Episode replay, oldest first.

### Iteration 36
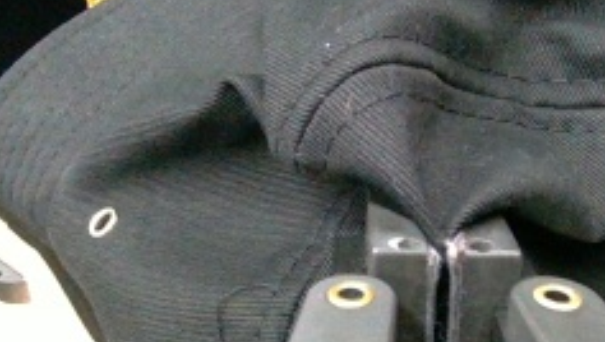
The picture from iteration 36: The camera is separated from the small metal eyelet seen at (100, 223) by eleven centimetres.

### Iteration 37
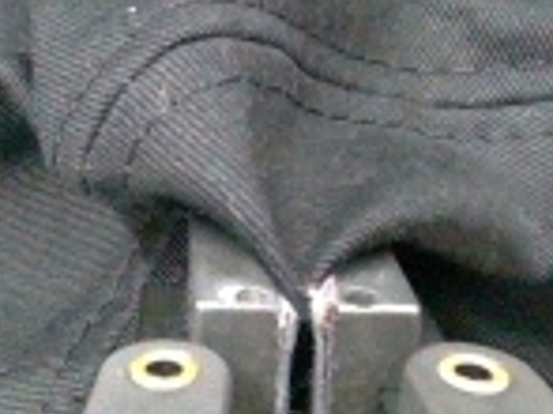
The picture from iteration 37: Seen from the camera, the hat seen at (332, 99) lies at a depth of nine centimetres.
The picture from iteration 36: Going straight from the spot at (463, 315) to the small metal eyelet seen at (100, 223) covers seven centimetres.
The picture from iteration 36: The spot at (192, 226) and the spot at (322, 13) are five centimetres apart.
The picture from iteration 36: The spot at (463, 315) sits eight centimetres from the camera.
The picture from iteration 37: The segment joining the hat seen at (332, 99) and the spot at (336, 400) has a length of three centimetres.
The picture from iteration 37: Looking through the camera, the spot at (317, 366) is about eight centimetres away.
